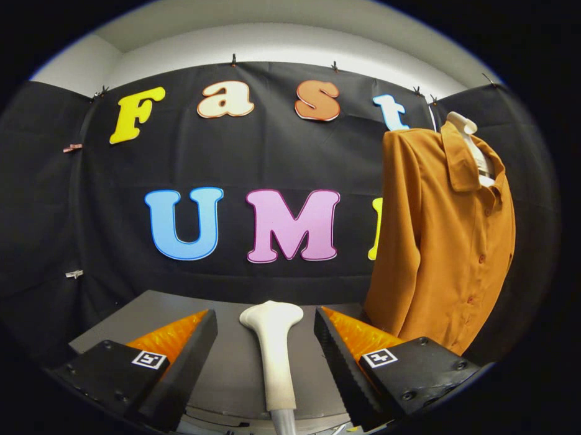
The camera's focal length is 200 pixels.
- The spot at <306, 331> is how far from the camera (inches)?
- 12.5 inches.
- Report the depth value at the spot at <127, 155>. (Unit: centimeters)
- 62.3 centimeters.
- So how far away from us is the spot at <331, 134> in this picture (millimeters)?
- 765 millimeters.
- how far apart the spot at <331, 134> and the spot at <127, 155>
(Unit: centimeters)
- 87.6 centimeters.
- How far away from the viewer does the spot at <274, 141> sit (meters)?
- 0.731 meters.
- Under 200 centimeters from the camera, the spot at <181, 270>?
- Yes.
